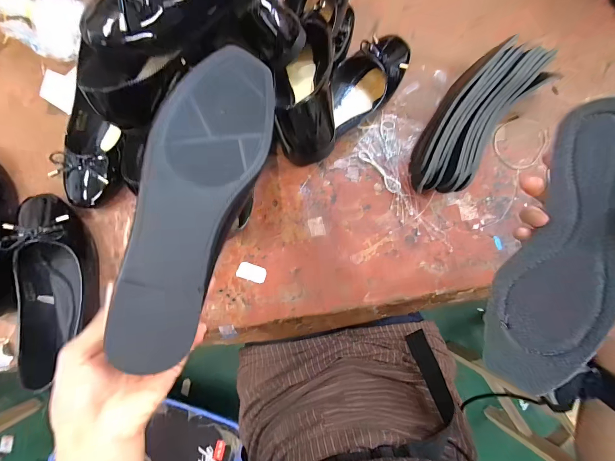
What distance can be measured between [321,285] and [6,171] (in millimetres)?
474

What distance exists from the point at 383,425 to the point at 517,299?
22.0 cm

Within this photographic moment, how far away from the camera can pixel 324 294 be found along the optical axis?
391 millimetres

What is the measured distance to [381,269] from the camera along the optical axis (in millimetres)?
396

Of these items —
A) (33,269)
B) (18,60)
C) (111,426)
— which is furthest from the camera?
(18,60)

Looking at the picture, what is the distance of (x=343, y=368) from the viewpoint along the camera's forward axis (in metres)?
0.41

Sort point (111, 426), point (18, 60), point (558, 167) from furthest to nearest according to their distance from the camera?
point (18, 60), point (558, 167), point (111, 426)

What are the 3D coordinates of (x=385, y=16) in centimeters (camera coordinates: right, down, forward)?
(12.6, -35.0, 45.1)

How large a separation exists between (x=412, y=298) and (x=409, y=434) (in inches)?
6.41

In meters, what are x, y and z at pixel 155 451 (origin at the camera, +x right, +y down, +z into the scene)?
(-0.511, 0.741, 0.925)

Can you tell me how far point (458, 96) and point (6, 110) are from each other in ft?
2.12

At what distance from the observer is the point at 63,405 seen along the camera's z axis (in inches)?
7.37

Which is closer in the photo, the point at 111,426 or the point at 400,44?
the point at 111,426

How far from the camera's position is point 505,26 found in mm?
456

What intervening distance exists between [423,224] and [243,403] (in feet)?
1.31

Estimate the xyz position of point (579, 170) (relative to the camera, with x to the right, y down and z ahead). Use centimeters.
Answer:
(22.9, -5.1, 23.3)

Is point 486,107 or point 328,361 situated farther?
point 328,361

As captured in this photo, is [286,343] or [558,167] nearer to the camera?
[558,167]

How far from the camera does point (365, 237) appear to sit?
1.323ft

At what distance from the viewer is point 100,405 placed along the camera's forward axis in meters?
0.20

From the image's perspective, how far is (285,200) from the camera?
404 millimetres

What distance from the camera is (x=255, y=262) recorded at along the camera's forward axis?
393mm

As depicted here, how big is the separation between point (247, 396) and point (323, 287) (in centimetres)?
22.4
